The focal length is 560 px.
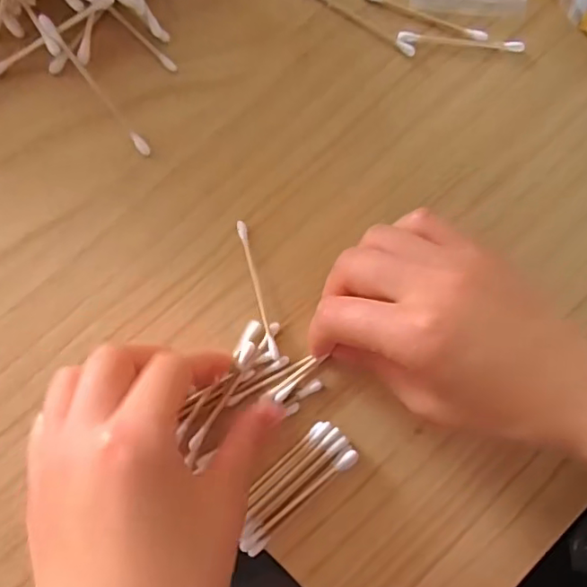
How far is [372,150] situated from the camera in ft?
0.966

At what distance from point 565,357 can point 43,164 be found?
0.251m

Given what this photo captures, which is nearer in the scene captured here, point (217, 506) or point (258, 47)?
point (217, 506)

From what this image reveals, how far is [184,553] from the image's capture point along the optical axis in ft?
0.626

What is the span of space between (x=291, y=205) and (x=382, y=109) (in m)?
0.070

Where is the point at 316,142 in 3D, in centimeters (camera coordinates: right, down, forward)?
(1.2, -7.8, 29.3)

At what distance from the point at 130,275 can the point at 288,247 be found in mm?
79

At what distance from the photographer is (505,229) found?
30.1 centimetres

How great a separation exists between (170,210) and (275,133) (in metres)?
0.066

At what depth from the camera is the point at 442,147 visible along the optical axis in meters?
0.298

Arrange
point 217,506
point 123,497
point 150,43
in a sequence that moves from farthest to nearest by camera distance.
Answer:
point 150,43 > point 217,506 > point 123,497

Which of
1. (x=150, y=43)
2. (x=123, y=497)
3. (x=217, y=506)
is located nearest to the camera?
(x=123, y=497)

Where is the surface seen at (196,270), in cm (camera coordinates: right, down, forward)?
(-4.8, -1.1, 28.3)

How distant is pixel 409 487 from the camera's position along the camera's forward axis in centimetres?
28.6

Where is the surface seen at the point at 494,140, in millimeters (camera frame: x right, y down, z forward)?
(110, -83, 303)

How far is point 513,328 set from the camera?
0.217 m

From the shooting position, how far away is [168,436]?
201 mm

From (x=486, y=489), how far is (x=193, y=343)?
174mm

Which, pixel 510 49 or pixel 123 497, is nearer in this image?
pixel 123 497

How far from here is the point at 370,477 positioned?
0.929ft

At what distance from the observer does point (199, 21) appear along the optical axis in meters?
0.289

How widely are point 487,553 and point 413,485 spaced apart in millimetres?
57
